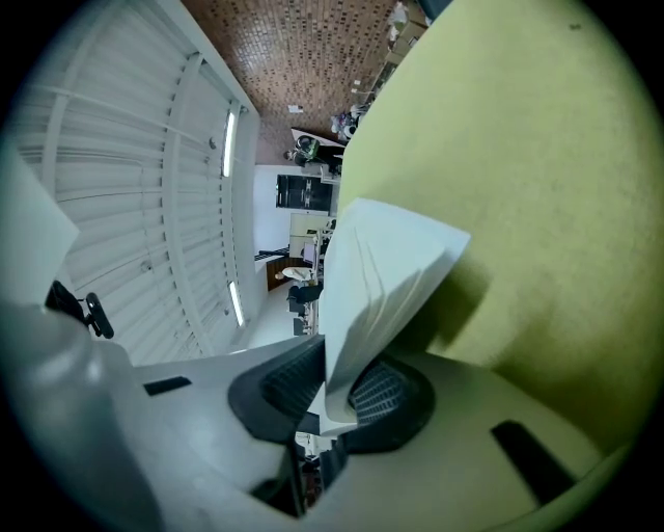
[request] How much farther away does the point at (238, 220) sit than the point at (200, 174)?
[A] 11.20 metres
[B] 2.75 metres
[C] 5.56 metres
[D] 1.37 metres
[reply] [D] 1.37 metres
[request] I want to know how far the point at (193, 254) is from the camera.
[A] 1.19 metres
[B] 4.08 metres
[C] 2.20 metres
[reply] [C] 2.20 metres
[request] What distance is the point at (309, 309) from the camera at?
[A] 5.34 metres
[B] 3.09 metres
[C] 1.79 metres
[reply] [B] 3.09 metres
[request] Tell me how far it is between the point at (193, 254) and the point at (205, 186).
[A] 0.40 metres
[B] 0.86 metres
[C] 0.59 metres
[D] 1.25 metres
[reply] [D] 1.25 metres
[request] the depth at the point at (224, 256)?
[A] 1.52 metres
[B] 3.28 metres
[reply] [B] 3.28 metres
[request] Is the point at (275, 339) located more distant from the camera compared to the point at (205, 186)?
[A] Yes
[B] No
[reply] [A] Yes
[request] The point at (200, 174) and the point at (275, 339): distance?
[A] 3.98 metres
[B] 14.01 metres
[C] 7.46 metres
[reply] [A] 3.98 metres
